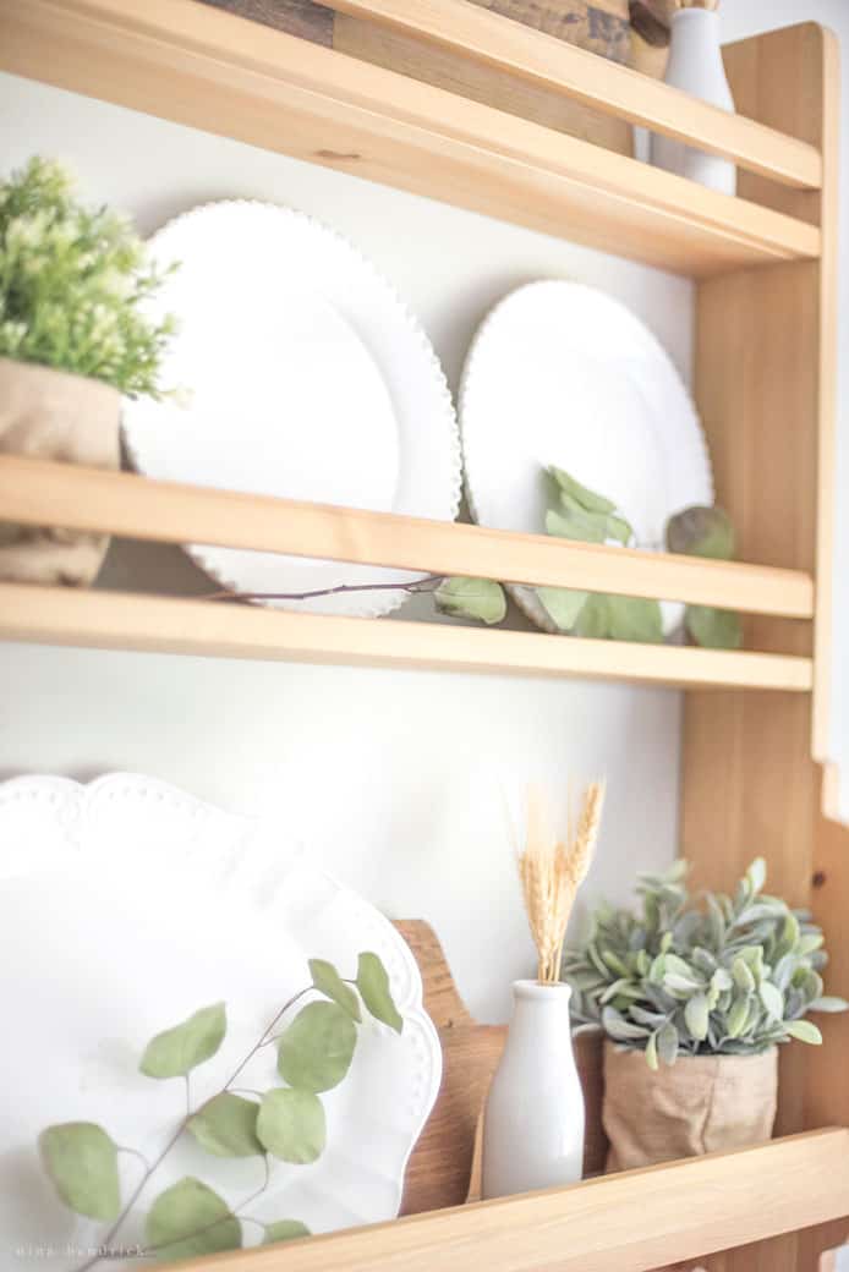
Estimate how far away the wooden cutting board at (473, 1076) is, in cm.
117.6
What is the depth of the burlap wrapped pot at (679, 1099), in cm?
119.4
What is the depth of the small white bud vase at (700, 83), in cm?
130.2
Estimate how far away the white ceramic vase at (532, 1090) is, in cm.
109.0
